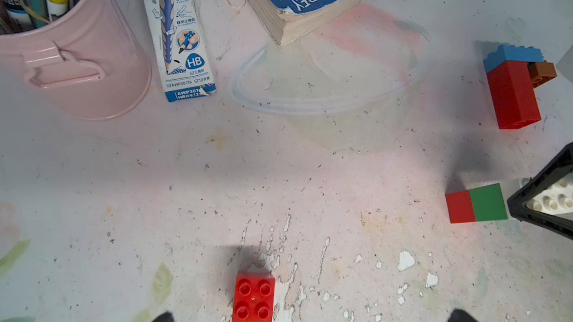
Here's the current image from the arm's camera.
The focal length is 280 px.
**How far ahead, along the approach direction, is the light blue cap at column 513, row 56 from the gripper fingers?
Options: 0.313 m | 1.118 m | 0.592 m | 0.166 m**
0.313 m

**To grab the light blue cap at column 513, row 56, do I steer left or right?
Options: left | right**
right

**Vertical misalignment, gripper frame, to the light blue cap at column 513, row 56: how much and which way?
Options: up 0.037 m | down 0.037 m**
up 0.037 m

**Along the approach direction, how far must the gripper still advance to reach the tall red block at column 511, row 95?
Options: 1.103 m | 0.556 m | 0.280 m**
0.280 m

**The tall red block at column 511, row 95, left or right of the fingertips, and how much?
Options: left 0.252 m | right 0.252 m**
right 0.252 m

